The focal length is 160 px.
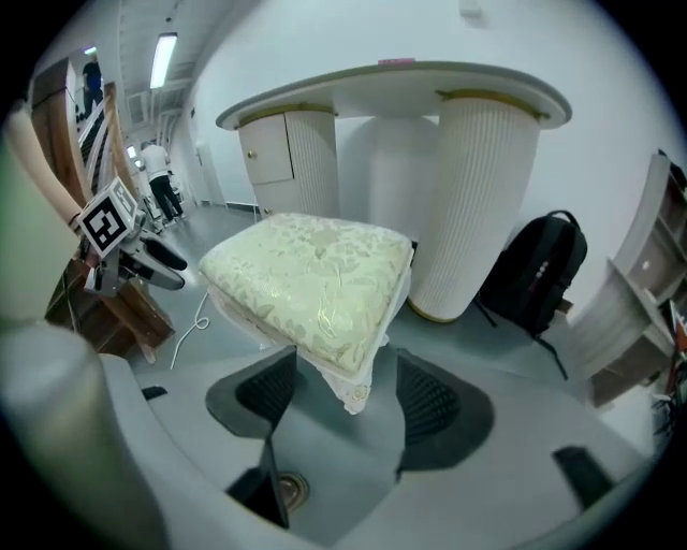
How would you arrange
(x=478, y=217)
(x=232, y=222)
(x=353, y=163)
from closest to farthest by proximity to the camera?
(x=478, y=217) → (x=353, y=163) → (x=232, y=222)

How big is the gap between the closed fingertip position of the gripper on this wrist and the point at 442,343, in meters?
0.579

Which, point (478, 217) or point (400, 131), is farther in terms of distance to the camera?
point (400, 131)

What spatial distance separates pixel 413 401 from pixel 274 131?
69.0 centimetres

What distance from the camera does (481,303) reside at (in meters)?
0.610

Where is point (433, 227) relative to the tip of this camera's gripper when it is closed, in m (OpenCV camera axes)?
(0.287, -0.200, 0.358)

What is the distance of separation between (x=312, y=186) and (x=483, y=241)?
59.6 cm

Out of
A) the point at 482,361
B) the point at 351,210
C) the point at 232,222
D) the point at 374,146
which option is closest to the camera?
the point at 482,361

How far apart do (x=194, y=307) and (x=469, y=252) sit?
1216 mm

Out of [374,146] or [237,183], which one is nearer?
[374,146]

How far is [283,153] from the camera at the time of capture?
46.2 centimetres

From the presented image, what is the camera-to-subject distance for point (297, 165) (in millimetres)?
505

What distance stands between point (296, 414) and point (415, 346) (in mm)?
446

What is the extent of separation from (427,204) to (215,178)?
296.6 centimetres

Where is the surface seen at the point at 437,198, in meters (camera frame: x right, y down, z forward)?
(0.276, -0.224, 0.417)

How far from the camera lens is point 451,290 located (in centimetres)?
48.1

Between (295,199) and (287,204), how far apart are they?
0.137ft

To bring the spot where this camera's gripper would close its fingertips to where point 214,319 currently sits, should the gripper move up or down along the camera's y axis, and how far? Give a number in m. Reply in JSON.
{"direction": "down", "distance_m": 0.162}

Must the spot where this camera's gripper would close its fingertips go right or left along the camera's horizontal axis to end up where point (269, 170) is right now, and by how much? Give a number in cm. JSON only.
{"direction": "left", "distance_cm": 26.2}

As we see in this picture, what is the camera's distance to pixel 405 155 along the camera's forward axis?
2.207 feet

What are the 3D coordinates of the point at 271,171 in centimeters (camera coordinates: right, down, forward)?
(-26.5, -37.2, 50.3)

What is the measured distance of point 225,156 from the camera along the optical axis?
145.8 cm

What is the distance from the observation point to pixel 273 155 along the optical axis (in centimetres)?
46.3

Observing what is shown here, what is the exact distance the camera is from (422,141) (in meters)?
0.588

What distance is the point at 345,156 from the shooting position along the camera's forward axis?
840 mm

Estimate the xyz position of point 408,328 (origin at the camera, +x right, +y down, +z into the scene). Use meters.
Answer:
(0.243, 0.206, 0.575)

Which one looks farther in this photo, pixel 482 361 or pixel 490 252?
pixel 482 361
